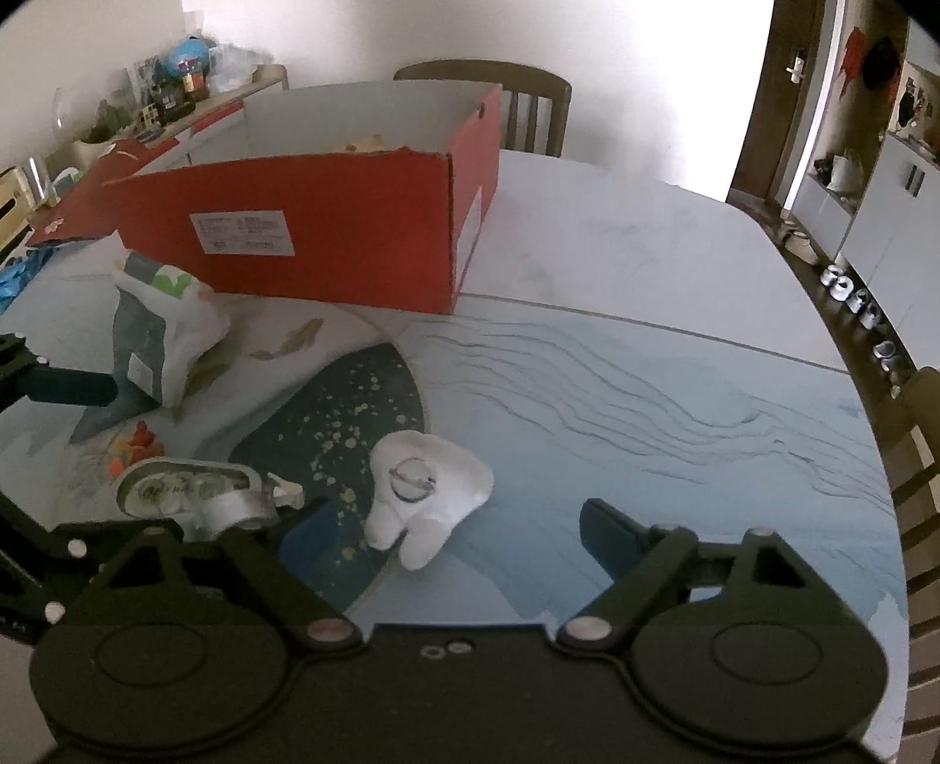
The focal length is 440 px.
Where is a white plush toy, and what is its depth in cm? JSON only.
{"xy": [429, 481], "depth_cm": 17.0}
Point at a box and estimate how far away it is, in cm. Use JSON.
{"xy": [357, 192], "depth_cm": 20.6}
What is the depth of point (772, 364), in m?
0.253
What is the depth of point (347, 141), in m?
0.375
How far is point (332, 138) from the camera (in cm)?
37.3
